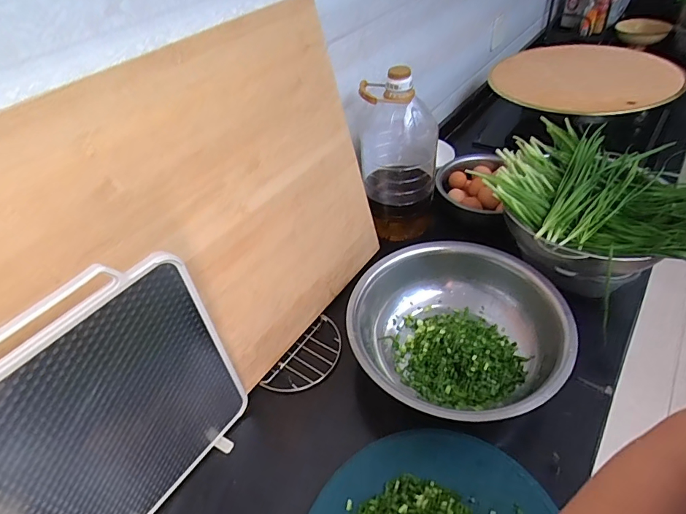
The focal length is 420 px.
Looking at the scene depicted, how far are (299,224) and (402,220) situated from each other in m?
0.298

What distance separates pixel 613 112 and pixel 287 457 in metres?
0.978

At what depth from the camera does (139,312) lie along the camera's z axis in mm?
451

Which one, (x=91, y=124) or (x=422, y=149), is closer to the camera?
(x=91, y=124)

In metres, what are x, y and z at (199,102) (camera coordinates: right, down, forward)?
(-0.185, -0.199, 0.546)

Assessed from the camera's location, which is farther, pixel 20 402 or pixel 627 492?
pixel 20 402

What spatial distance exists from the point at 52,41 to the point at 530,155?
0.773 meters

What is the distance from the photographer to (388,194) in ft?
2.977

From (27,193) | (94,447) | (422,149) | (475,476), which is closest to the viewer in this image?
(27,193)

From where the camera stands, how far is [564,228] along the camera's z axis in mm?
712

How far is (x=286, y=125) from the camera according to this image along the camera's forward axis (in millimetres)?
659

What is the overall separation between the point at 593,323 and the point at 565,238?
15.4 centimetres

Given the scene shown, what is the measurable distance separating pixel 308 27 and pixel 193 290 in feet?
1.372

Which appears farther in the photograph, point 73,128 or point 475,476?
point 475,476

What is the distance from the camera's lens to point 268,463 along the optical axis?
0.646 m

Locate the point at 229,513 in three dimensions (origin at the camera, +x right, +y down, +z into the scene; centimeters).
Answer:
(-15.9, 35.9, 59.2)

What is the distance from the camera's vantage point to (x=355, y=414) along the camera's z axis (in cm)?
70.7

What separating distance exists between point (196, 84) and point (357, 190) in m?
0.377

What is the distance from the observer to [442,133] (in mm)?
1343

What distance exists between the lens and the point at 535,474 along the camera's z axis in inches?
22.86

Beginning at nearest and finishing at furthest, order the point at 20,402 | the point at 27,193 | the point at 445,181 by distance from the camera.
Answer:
the point at 20,402
the point at 27,193
the point at 445,181

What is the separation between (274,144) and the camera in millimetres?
652

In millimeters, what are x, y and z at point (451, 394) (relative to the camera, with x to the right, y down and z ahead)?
(174, 221, 679)
